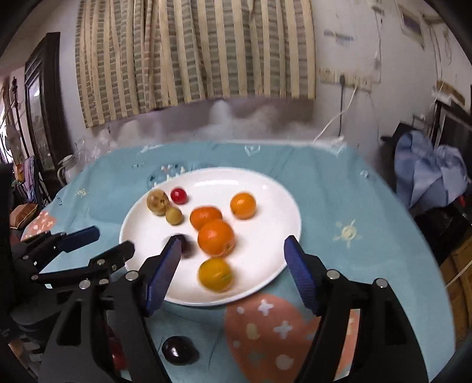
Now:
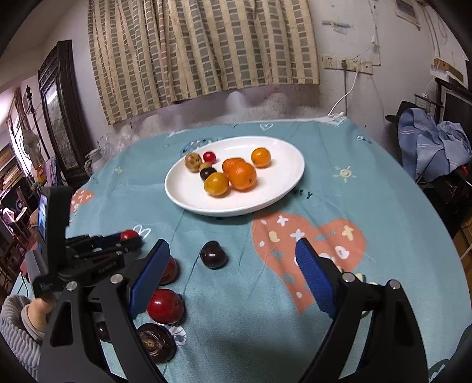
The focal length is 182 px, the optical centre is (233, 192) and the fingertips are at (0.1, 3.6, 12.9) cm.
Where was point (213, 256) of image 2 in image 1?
[176, 355]
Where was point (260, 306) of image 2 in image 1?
out of view
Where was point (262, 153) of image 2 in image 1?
[246, 201]
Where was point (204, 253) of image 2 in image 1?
[166, 347]
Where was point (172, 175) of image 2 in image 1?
[131, 221]
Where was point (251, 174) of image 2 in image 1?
[227, 239]
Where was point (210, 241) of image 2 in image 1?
[173, 336]
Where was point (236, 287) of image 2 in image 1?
out of view
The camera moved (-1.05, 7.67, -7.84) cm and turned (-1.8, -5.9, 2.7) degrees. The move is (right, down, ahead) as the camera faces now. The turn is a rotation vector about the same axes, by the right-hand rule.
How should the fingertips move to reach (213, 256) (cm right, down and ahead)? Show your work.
Match in image 1: (176, 355)
Lens distortion: too large to triangulate
Depth: about 19.3 cm
Right of the camera: about -2.3 cm
Down from the camera: about 7.2 cm
From the fingertips = (right, down, depth) - fingertips = (-2.3, 7.2, 19.3) - (0.1, 3.6, 12.9) = (-2.4, 3.6, 6.4) cm
Between the fingers? no
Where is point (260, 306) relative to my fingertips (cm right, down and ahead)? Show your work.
Match in image 1: out of view, so can't triangulate
Depth: about 15.1 cm
Right of the camera: about 2.6 cm
Down from the camera: about 11.2 cm
From the fingertips = (right, down, depth) - fingertips = (2.6, 11.2, 15.1) - (0.1, 3.6, 12.9) = (2.5, 7.6, 2.2) cm
Between the fingers? no
